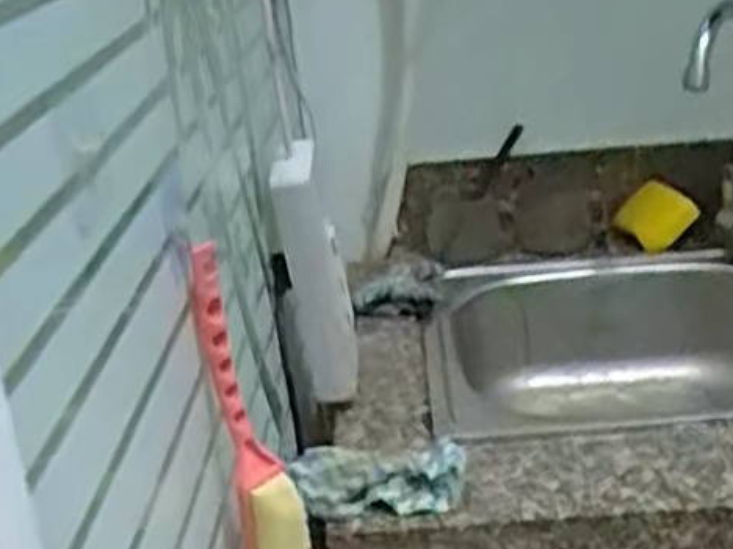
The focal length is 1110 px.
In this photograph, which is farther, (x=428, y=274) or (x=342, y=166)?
(x=342, y=166)

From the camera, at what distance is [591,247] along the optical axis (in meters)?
1.29

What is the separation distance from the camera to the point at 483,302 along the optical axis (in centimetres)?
121.5

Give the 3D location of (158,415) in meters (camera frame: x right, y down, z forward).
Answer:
(-0.099, 0.067, 0.535)

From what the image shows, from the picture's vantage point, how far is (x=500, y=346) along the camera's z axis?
4.030 ft

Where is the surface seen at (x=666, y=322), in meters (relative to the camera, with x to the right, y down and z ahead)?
(0.331, 0.054, 1.215)

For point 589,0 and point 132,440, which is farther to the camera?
point 589,0

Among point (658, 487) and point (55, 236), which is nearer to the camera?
point (55, 236)

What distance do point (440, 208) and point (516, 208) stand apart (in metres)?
0.09

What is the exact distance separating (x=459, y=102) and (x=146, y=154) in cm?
77.4

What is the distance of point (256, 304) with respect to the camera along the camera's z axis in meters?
0.81

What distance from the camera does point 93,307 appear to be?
0.45 m

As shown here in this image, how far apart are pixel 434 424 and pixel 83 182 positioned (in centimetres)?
53.1

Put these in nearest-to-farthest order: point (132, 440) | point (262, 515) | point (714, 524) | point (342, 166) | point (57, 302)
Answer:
point (57, 302), point (132, 440), point (262, 515), point (714, 524), point (342, 166)

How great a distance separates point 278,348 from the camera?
0.89 metres

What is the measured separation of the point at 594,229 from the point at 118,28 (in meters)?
0.85

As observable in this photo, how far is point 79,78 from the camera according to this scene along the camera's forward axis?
461mm

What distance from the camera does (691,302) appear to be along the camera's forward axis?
3.946ft

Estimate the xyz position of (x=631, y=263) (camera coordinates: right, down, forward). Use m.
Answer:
(0.291, -0.012, 1.206)

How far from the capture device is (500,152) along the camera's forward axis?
1.32m

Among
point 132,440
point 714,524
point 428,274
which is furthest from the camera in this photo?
point 428,274

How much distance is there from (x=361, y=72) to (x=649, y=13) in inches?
13.51

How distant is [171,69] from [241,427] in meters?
0.20
